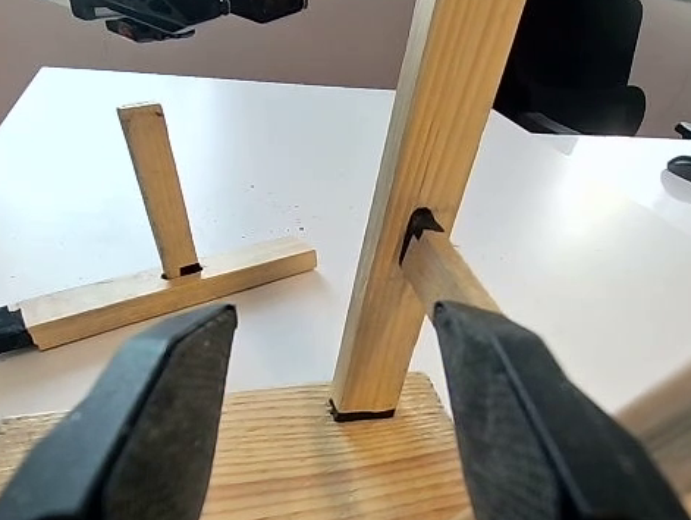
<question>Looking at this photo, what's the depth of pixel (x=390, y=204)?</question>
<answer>7.4 inches</answer>
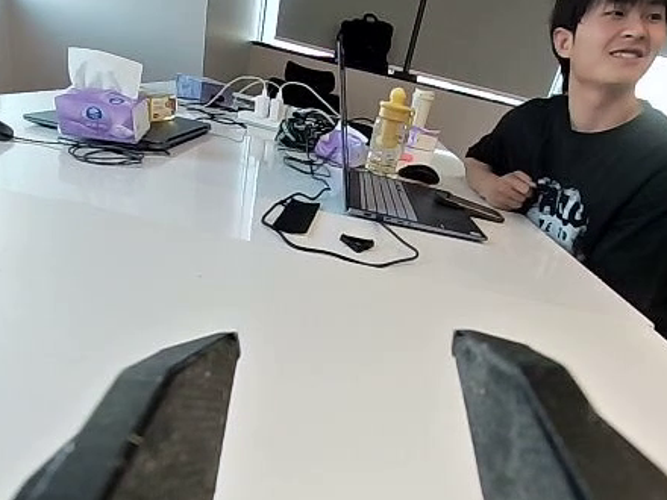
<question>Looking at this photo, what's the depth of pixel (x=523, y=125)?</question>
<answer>39.8 inches</answer>
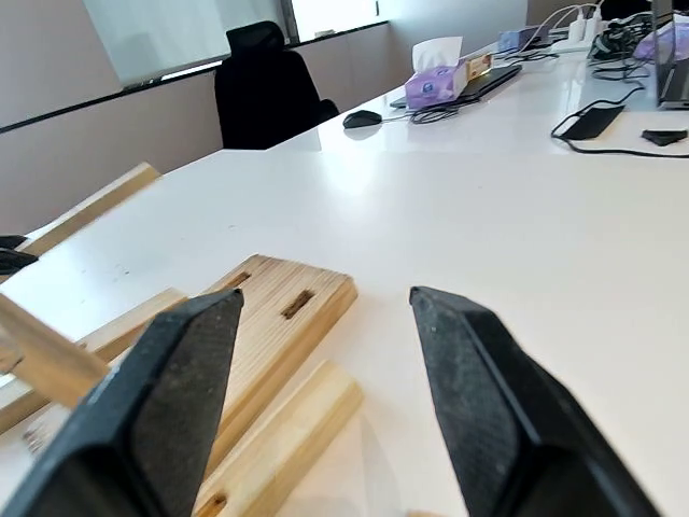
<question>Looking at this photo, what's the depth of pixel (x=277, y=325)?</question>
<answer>9.9 inches</answer>
